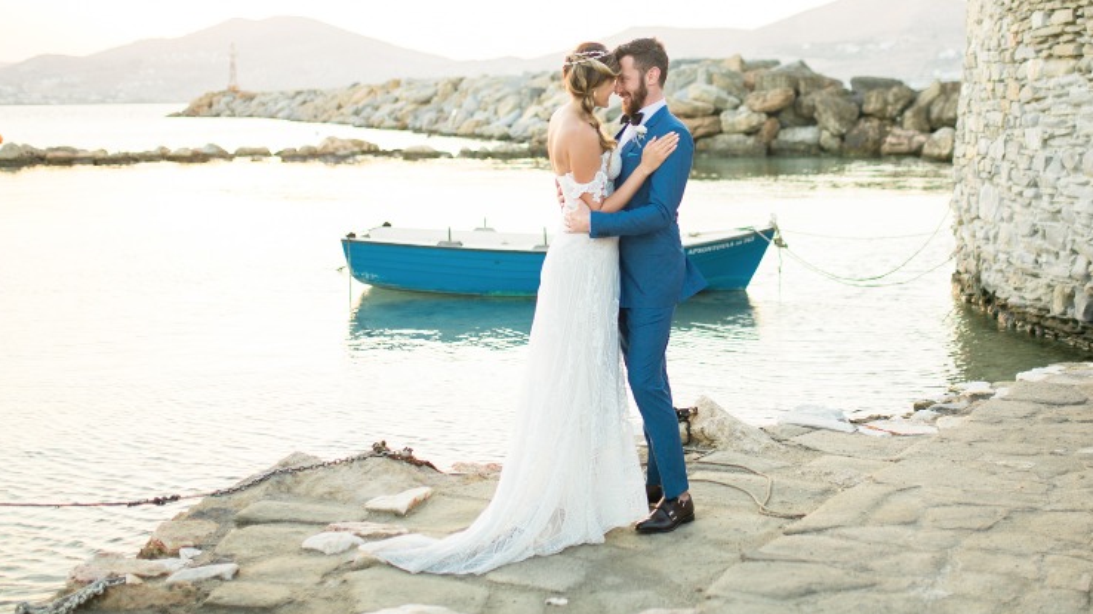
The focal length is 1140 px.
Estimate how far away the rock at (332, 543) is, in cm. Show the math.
Edge pixels: (301, 543), (363, 543)
Physical size: about 22.9 cm
Apparent size = 363 - 301 = 62 px
Distance = focal length * physical size / apparent size = 1140 * 22.9 / 62 = 421.1 cm
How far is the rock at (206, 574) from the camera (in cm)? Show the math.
Edge pixels: (168, 576), (238, 570)
Physical size: about 24.5 cm
Apparent size = sqrt((238 - 168)^2 + (576 - 570)^2) = 70 px
Distance = focal length * physical size / apparent size = 1140 * 24.5 / 70 = 399.0 cm
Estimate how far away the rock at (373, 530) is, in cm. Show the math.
Edge pixels: (327, 530), (409, 530)
Physical size: about 31.3 cm
Apparent size = 409 - 327 = 82 px
Distance = focal length * physical size / apparent size = 1140 * 31.3 / 82 = 435.1 cm
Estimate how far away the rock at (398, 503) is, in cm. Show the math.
Edge pixels: (364, 508), (432, 492)
Physical size: about 28.9 cm
Apparent size = sqrt((432 - 364)^2 + (508 - 492)^2) = 70 px
Distance = focal length * physical size / apparent size = 1140 * 28.9 / 70 = 470.7 cm
